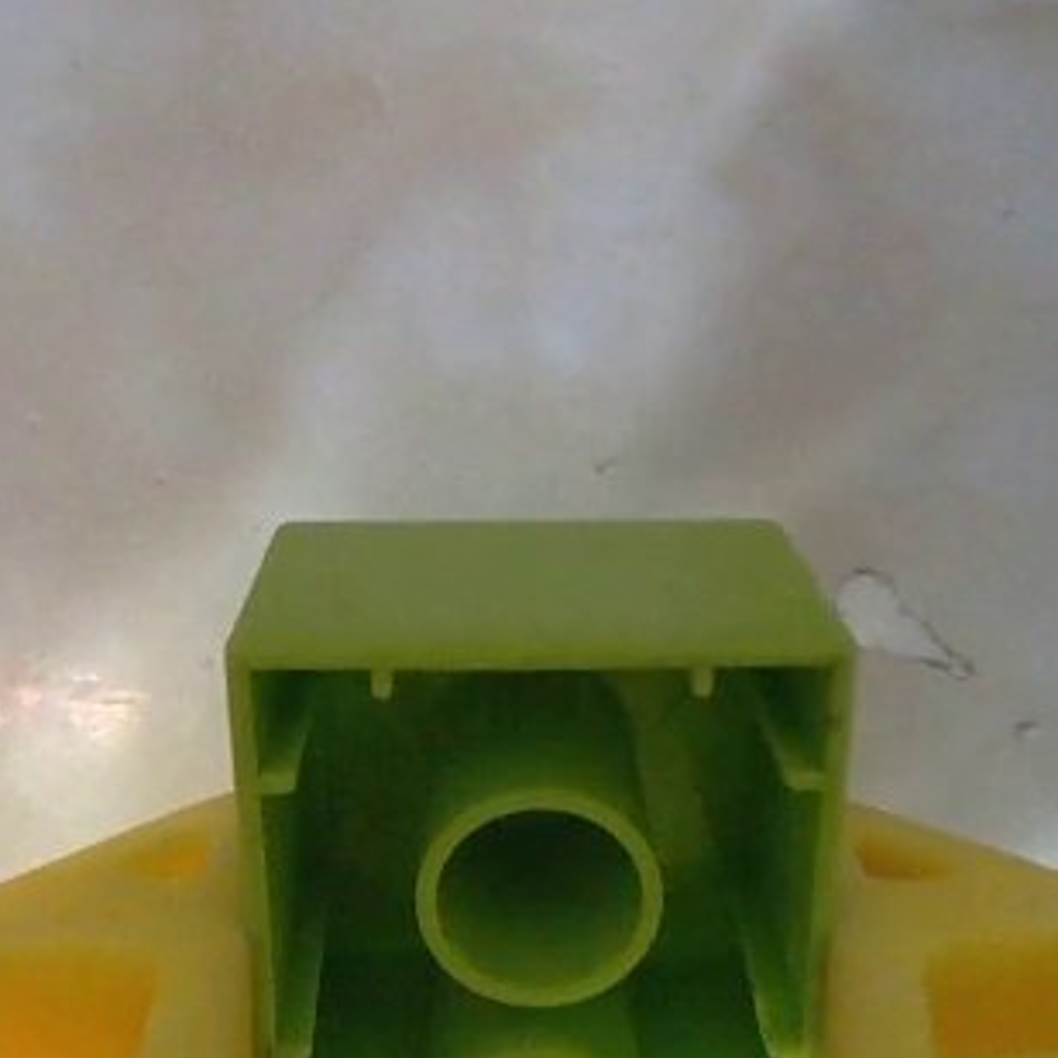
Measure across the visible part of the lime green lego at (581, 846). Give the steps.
True span ≈ 3.0 cm
Edge pixels: (245, 846), (836, 846)
Apparent span = 836 − 245 = 591 px
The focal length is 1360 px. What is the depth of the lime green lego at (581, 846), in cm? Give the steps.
Distance = focal length × true span ÷ apparent span = 1360 × 3.0 ÷ 591 = 6.9 cm
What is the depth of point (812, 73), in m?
0.092
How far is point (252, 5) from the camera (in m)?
0.092
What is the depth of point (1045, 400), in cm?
9.7
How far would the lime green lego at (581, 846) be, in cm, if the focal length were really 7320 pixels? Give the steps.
Distance = focal length × true span ÷ apparent span = 7320 × 3.0 ÷ 591 = 37.2 cm
